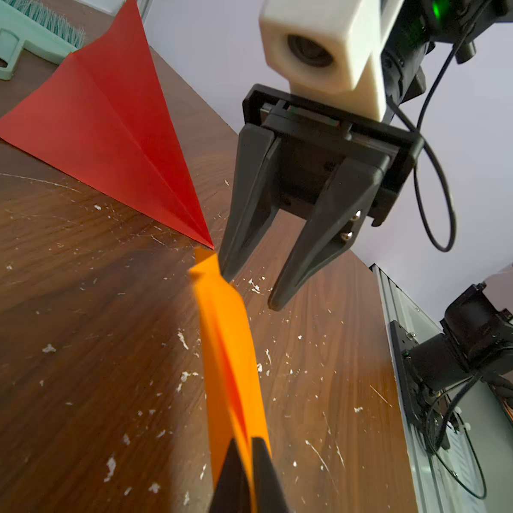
1. Tell the distance of the fingers tips to the red paper near x=93, y=123. (Unit: metres)
0.308
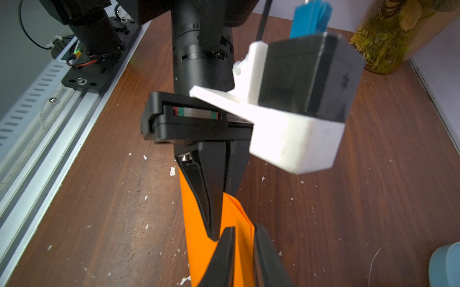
2. Tell the distance of the fingers tips to the orange sheet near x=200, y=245. (Unit: metres)
0.090
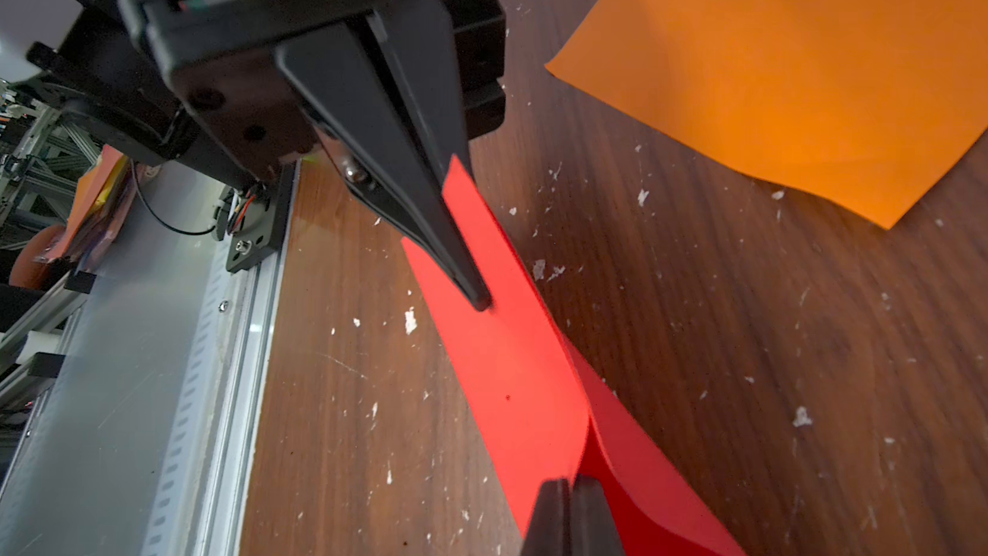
3. Tell the distance of the fingers tips to the orange paper sheet near x=826, y=49. (Unit: metres)
0.182
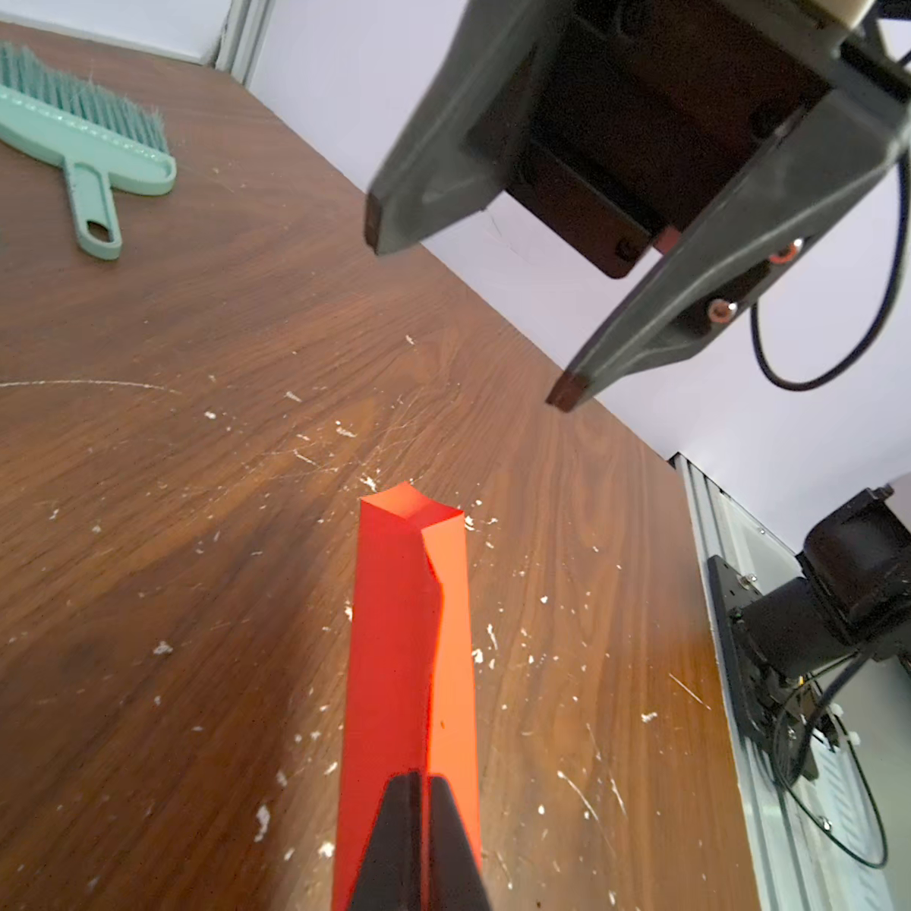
4. Tell the distance of the fingers tips to the green hand brush. (Unit: metres)
0.414
